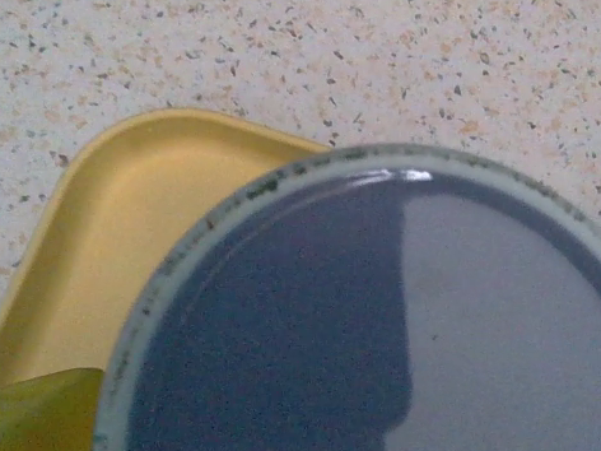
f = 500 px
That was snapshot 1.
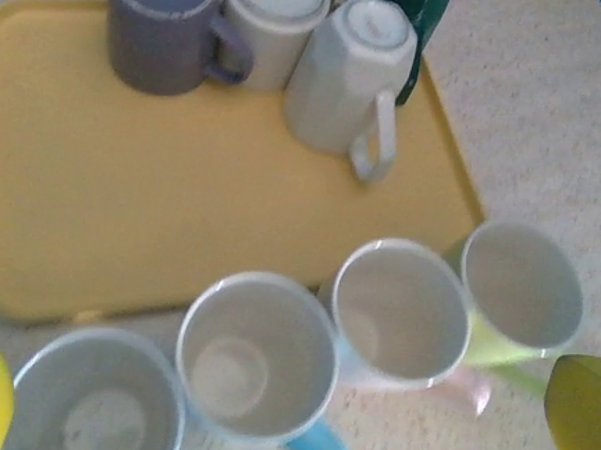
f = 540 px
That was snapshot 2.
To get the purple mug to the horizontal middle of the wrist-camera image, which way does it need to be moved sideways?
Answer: right
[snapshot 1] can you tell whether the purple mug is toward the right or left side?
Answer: right
